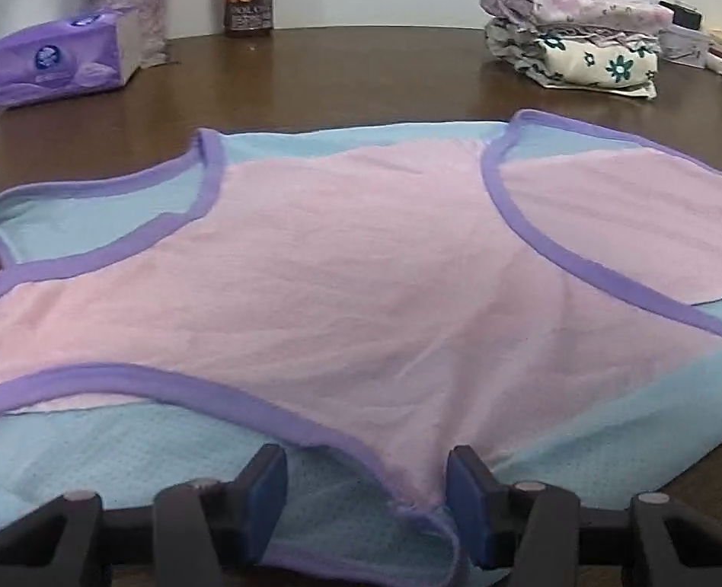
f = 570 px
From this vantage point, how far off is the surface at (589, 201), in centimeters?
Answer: Roughly 31.6 centimeters
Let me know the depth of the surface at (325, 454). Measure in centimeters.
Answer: Roughly 17.2 centimeters
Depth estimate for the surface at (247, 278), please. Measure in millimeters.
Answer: Roughly 238 millimeters
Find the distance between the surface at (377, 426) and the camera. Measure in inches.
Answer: Roughly 7.1 inches
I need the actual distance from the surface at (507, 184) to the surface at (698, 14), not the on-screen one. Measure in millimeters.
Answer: Roughly 749 millimeters
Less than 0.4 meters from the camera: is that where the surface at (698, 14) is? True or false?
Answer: False
